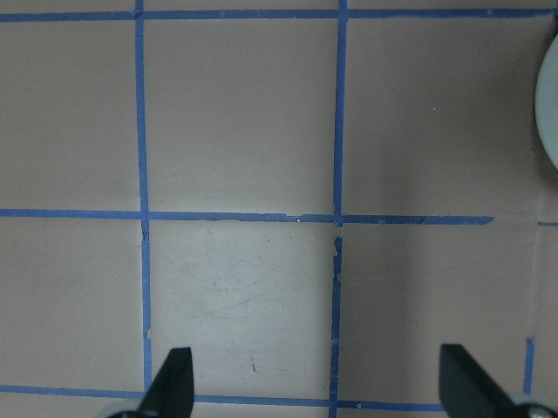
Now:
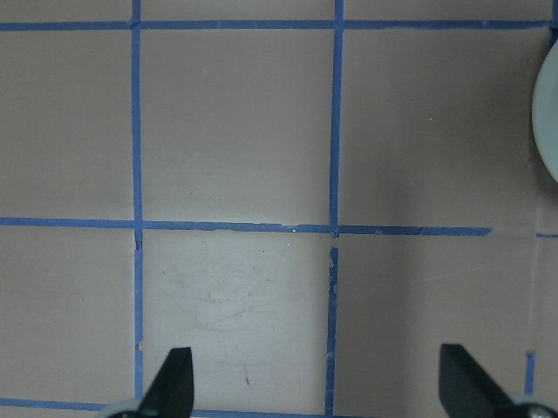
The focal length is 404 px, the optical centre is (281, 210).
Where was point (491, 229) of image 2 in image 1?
[493, 218]
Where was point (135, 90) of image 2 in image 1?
[139, 81]
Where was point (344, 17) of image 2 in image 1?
[348, 7]
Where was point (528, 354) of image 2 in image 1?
[528, 340]
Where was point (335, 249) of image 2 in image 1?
[339, 238]
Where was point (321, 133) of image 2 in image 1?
[325, 123]
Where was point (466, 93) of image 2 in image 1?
[469, 82]
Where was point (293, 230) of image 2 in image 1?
[298, 220]
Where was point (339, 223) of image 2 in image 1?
[343, 212]
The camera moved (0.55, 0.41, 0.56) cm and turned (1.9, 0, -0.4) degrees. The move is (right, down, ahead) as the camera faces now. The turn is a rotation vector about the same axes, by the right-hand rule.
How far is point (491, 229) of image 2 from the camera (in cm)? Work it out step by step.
Match in image 1: (493, 218)
Lens distortion: small
Corrected for the turn = (493, 218) rotated by (-1.9, 0, 0.4) degrees = (493, 233)
Parallax in y = 233 - 229 = 4 px, too small to triangulate
Depth by eye ≈ 47.7 cm
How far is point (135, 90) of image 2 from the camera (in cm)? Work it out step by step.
Match in image 1: (139, 81)
Lens distortion: small
Corrected for the turn = (139, 81) rotated by (-1.9, 0, 0.4) degrees = (141, 95)
Parallax in x = 141 - 135 = 6 px, too small to triangulate
Depth by eye ≈ 48.6 cm
